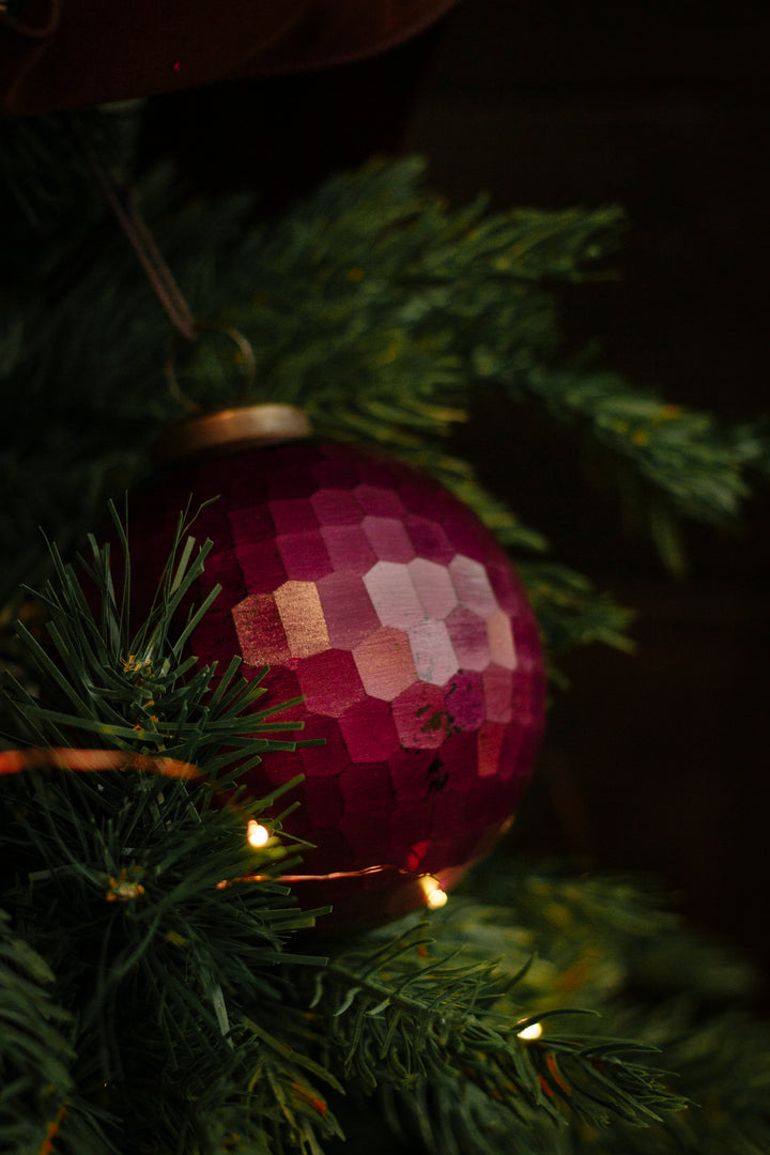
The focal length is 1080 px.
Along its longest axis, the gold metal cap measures 3.5cm.
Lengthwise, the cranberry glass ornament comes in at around 9.2cm.
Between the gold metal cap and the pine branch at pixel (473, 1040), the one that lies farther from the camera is the gold metal cap.
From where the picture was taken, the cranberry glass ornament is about 20.3cm away.
